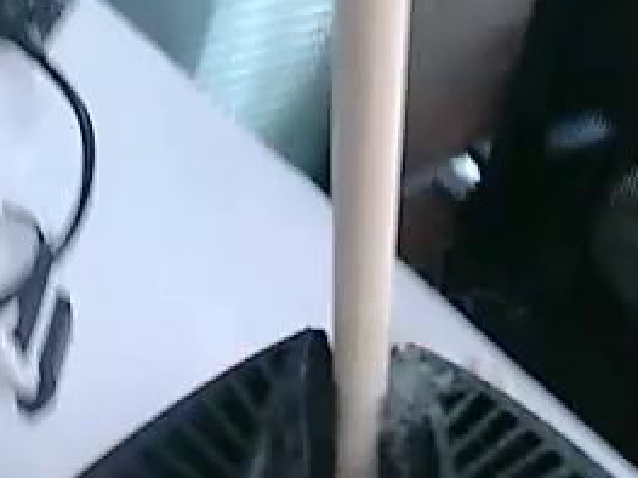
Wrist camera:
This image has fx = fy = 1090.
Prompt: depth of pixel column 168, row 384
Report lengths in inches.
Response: About 18.6 inches.

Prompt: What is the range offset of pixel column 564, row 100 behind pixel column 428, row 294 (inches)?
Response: My estimate is 7.0 inches.

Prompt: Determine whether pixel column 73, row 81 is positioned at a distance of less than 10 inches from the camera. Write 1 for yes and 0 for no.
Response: 0

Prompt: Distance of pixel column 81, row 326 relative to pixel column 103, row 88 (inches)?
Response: Estimated: 6.8 inches.

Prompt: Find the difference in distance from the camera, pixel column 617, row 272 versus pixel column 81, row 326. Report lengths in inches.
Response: Around 10.6 inches, I think.

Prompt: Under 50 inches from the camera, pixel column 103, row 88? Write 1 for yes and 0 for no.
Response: 1

